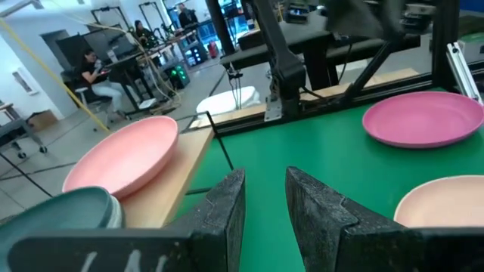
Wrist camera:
Prompt: In end-effector terms, how much left/right and up/down until the tool tip points at the dark teal plate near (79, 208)? Reply in plain English.
Response: Approximately 20.4 cm left and 12.0 cm down.

Prompt: how far do I still have to push forward to be even with the dark teal plate
Reply in plain English.
Response: 14.2 cm along the approach axis.

